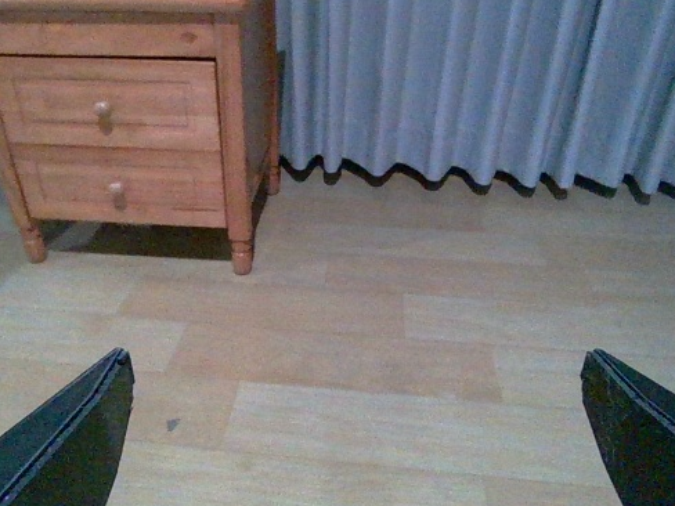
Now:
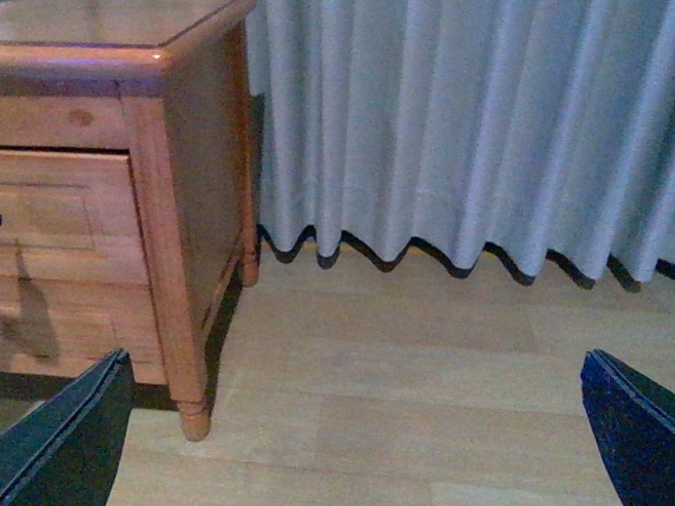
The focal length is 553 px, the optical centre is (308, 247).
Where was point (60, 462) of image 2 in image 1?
on the gripper
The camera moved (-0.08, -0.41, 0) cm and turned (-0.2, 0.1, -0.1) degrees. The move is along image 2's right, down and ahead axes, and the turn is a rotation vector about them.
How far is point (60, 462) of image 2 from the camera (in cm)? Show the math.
In image 1: it moves with the camera, so can't triangulate
Depth by eye ≈ 7.6 cm
